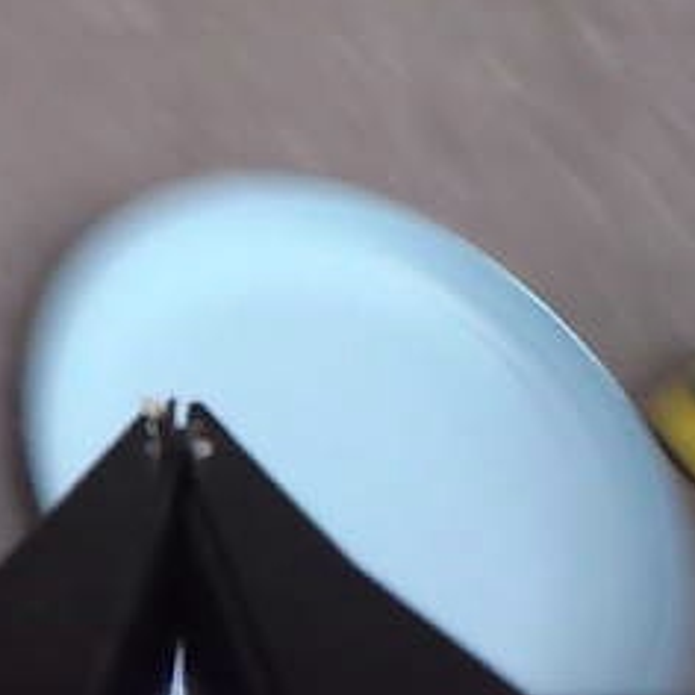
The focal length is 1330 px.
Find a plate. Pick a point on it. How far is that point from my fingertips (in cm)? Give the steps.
Where the fingertips would meet: at (186, 500), depth: about 12.3 cm
Plate: at (393, 375), depth: about 42.0 cm
Forward = object depth - fingertip depth = 42.0 - 12.3 = 29.7 cm
Right of the fingertips: about 6.7 cm
Down from the fingertips: about 3.2 cm
Straight-line distance = sqrt(forward^2 + right^2 + down^2) = sqrt(29.7^2 + 6.7^2 + 3.2^2) = 30.6 cm
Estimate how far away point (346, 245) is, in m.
0.435
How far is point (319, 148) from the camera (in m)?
0.490
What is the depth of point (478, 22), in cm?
58.8
